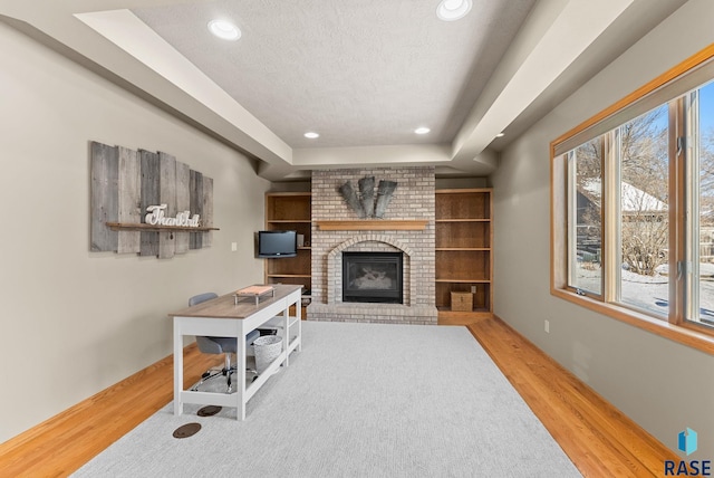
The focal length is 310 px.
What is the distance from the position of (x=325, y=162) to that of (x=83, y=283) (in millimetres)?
3183

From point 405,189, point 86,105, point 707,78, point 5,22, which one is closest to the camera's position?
point 707,78

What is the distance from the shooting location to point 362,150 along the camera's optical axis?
4559 millimetres

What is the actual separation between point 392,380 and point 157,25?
311cm

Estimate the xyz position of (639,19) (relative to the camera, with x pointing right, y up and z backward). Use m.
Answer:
(1.64, 1.27, -1.77)

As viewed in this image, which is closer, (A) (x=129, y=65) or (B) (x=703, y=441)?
(B) (x=703, y=441)

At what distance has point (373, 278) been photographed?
5.14 meters

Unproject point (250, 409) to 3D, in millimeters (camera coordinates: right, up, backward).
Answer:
(-774, -1236, -2225)

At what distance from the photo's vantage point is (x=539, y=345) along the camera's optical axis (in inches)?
132

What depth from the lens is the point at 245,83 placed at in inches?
104

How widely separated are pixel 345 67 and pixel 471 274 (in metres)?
4.24

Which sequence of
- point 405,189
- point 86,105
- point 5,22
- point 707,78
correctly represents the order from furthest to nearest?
point 405,189 → point 86,105 → point 5,22 → point 707,78

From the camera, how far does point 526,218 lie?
3.76 metres

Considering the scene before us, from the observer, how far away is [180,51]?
2.21 m

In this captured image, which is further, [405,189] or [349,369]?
[405,189]

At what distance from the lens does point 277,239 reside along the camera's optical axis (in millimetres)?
5117

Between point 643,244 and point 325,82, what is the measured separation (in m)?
2.69

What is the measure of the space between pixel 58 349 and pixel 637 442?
378cm

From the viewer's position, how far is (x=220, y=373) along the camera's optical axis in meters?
2.70

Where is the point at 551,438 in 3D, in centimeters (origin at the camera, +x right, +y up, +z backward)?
(121, -124, -190)

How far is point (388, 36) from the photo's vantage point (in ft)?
6.59

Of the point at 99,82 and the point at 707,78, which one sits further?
the point at 99,82

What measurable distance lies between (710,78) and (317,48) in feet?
7.15
